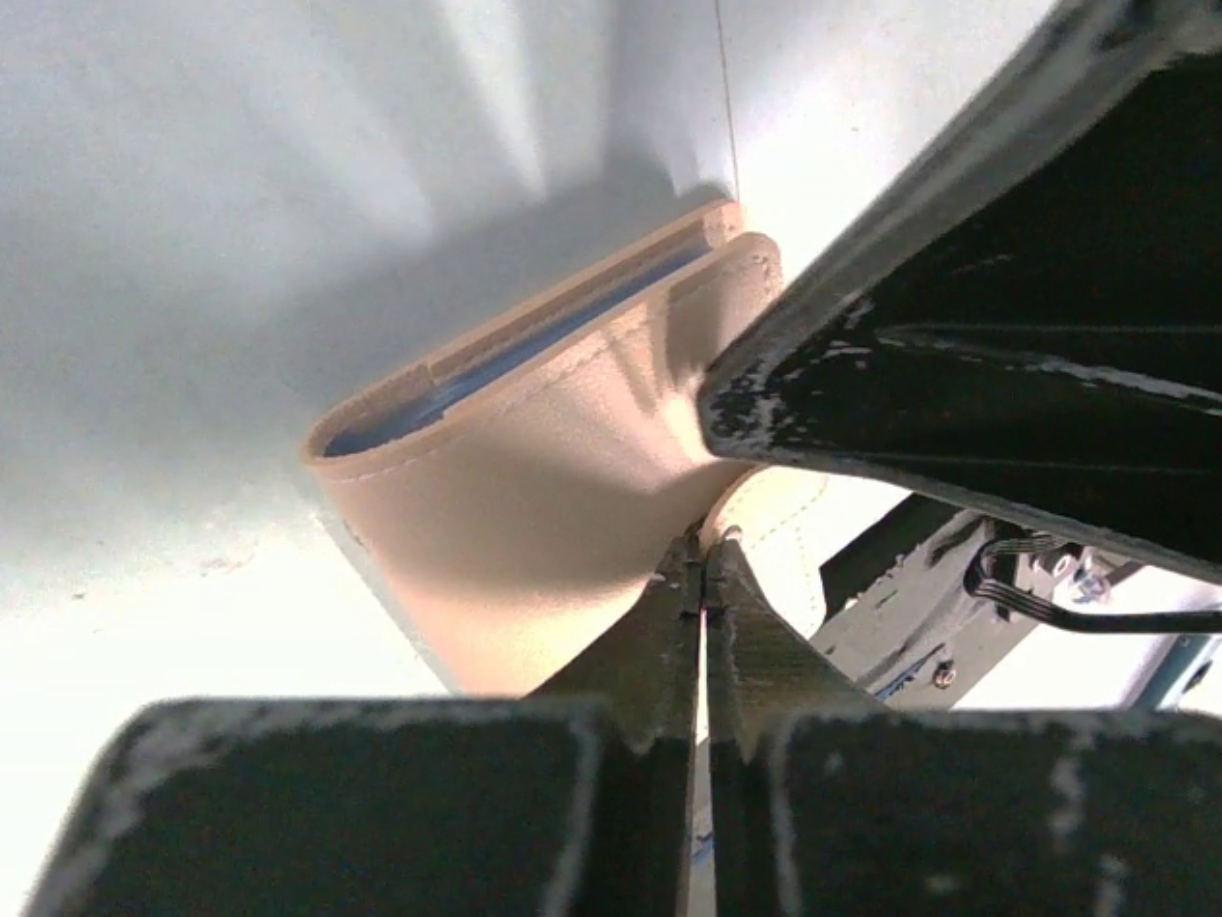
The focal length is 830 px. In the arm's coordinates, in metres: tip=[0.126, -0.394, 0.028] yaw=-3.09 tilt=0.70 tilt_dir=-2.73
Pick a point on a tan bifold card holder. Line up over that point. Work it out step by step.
Tan bifold card holder: pixel (518, 472)
Where the gripper would land: (640, 503)
Offset right in the image ≈ -0.029 m
Offset up in the image ≈ 0.032 m
Image right, in the arm's axes = (cos(yaw), sin(yaw)) = (cos(-3.09), sin(-3.09)) = (-0.999, -0.052)
Image up, in the arm's axes = (-sin(yaw), cos(yaw)) = (0.052, -0.999)
Move = offset right × image right + offset up × image up = -0.029 × (-0.999, -0.052) + 0.032 × (0.052, -0.999) = (0.031, -0.030) m
Goal = tip + move = (0.126, -0.394) + (0.031, -0.030) = (0.157, -0.424) m
Distance to move = √(0.031² + (-0.030)²) = 0.043 m
Lined up before the move (within 0.02 m)? 0.043 ≥ 0.02, so no
